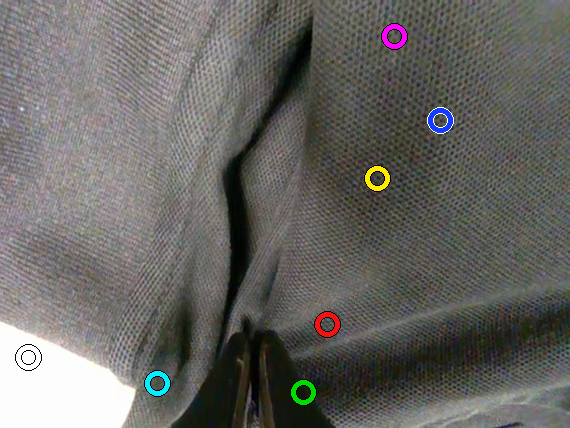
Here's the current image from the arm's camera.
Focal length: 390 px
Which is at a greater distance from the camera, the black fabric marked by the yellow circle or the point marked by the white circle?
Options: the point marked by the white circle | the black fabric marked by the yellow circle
the point marked by the white circle
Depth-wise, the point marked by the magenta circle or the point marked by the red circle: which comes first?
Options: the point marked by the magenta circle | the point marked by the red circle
the point marked by the magenta circle
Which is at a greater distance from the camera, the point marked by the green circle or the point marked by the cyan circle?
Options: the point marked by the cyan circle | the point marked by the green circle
the point marked by the cyan circle
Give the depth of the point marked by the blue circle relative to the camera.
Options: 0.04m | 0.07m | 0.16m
0.07m
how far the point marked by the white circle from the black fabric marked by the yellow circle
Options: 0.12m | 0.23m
0.12m
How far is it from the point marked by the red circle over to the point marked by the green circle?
0.03m.
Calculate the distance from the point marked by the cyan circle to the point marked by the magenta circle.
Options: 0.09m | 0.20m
0.09m
